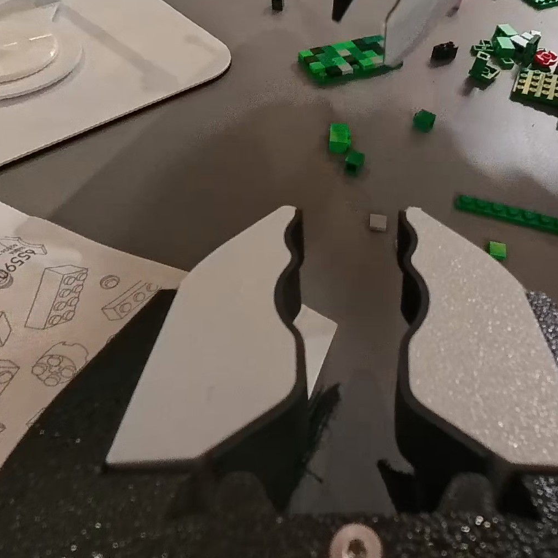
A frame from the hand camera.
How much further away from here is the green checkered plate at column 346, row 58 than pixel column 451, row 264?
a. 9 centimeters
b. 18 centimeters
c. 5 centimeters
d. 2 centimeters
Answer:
b
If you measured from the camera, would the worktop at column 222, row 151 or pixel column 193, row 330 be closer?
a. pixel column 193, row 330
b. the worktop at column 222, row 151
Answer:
a
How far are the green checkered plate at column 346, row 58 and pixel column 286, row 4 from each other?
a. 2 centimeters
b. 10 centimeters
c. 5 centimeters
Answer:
b
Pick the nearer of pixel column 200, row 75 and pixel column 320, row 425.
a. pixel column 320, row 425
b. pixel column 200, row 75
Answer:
a
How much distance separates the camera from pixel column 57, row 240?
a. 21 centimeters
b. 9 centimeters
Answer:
a
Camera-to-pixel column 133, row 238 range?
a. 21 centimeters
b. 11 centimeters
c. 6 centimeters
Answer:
a
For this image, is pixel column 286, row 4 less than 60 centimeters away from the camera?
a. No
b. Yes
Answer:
b
